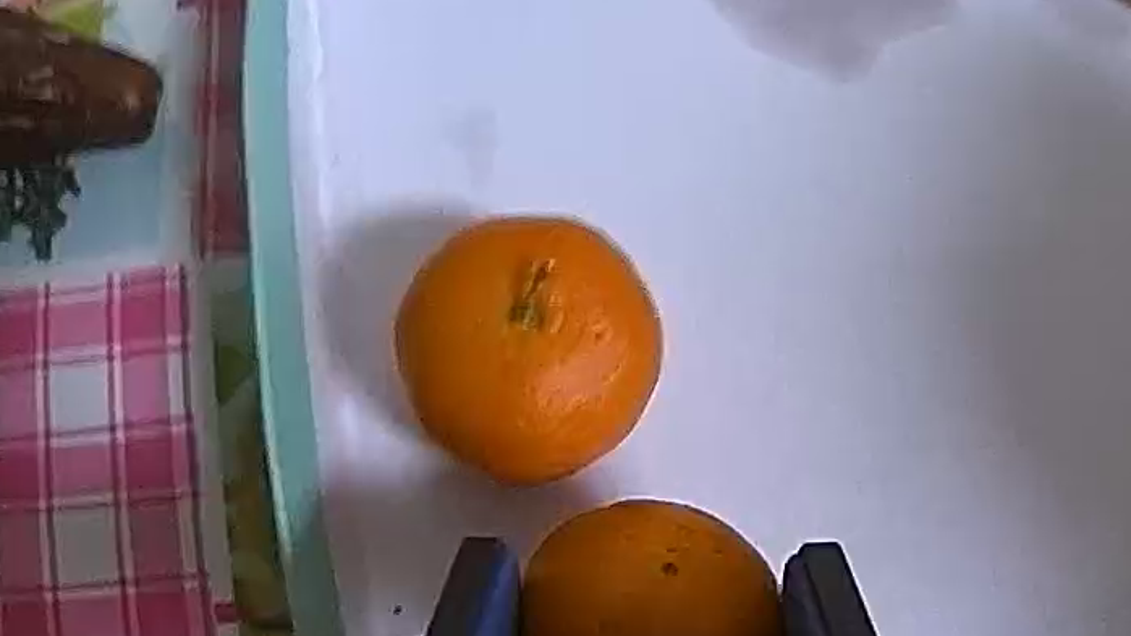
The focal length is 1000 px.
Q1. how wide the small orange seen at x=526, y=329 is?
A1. 37 mm

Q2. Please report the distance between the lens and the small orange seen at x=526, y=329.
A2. 133 mm

